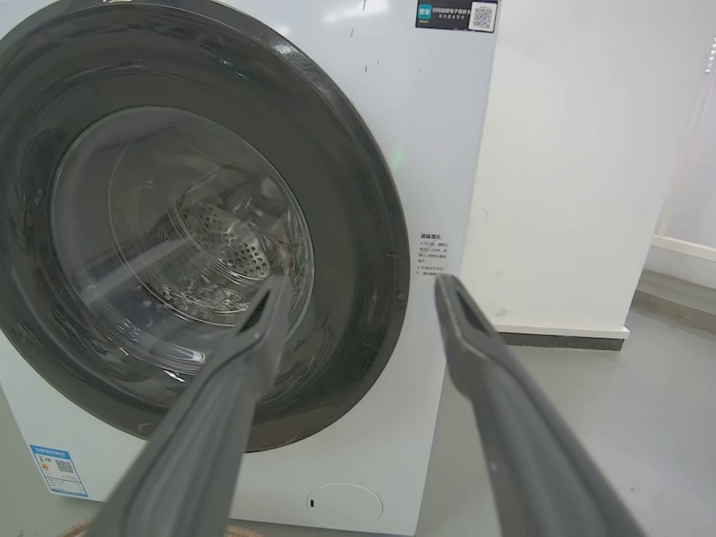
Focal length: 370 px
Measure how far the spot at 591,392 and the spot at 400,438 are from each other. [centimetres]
66.0
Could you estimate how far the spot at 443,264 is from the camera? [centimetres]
39.4
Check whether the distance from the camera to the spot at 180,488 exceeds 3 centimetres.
yes
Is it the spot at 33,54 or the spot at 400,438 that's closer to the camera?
spot at 33,54
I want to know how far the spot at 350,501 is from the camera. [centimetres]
54.9
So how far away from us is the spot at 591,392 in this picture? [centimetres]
89.6
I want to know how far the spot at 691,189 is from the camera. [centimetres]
125.2
